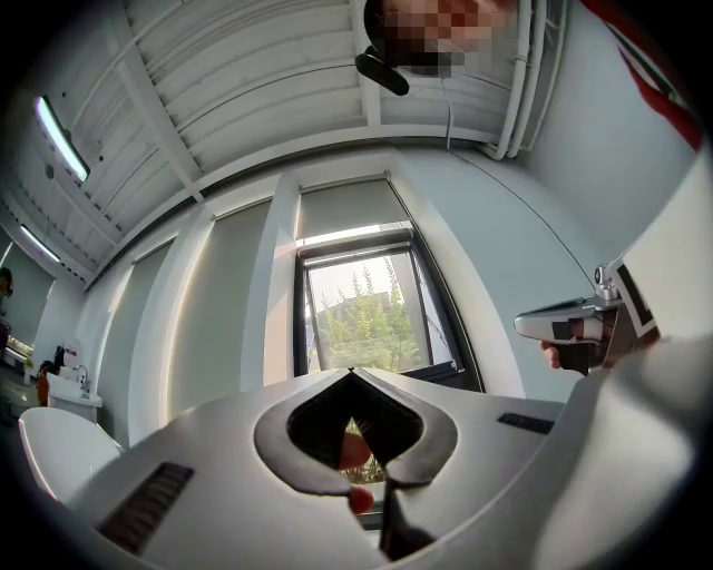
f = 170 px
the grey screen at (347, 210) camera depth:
41.7 in
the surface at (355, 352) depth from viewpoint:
38.6 in
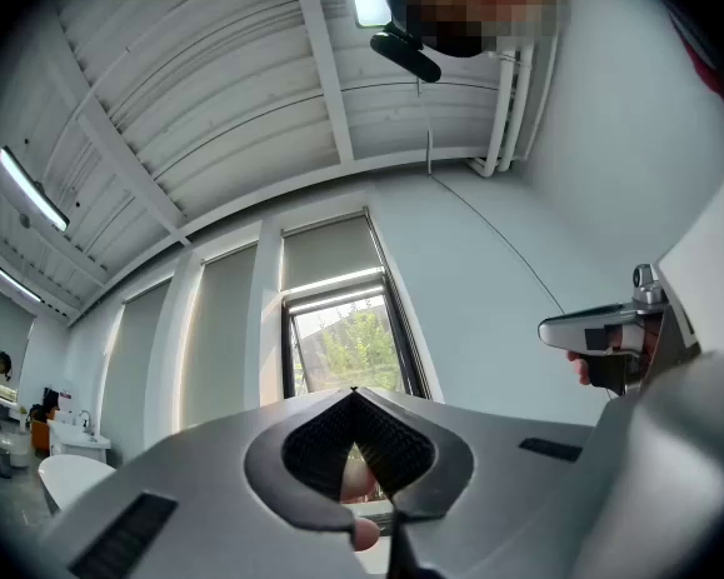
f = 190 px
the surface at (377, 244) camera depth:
51.3 in
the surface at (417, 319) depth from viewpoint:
31.6 in
